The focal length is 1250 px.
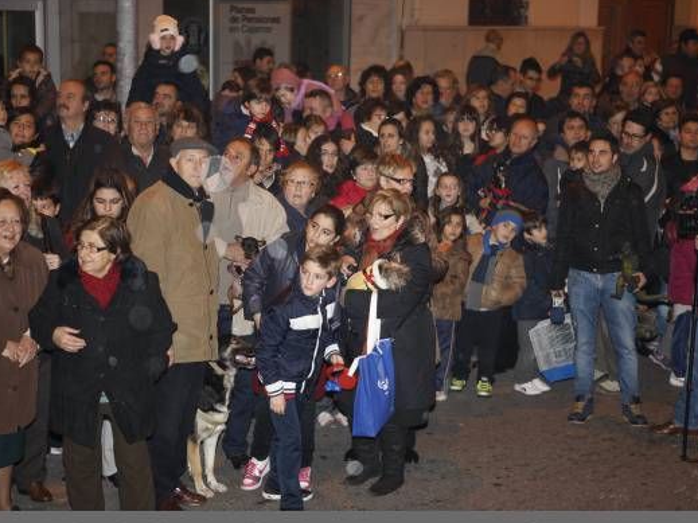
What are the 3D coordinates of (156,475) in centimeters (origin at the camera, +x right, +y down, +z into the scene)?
(-110, 122, 715)

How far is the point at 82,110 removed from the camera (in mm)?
9754

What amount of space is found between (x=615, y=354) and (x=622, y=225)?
1.19 metres

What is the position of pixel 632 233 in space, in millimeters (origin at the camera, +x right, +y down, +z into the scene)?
(2002, -199, 8806)

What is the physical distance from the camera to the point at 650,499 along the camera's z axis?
25.4ft

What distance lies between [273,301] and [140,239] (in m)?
0.84

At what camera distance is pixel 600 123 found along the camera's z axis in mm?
12963

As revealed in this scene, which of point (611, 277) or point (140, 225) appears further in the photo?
point (611, 277)

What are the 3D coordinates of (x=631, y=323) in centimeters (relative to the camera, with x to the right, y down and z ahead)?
(202, 44, 892)

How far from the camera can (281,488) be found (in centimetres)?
720

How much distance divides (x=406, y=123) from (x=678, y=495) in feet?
14.6

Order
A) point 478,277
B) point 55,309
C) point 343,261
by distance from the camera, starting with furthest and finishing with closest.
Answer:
point 478,277 > point 343,261 > point 55,309

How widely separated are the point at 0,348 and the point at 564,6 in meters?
14.8

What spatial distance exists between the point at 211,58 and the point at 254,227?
10.4 m

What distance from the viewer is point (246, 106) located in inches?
420

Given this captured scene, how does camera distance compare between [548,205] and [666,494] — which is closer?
[666,494]

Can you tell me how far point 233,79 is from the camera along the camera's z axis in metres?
13.0

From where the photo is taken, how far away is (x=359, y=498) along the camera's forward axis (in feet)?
25.3

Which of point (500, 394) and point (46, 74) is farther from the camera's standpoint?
point (46, 74)

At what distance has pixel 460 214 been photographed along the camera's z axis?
30.6 ft

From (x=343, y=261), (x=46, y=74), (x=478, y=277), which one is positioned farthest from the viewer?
(x=46, y=74)

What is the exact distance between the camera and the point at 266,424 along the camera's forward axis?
7.80m

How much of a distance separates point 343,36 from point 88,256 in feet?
42.7
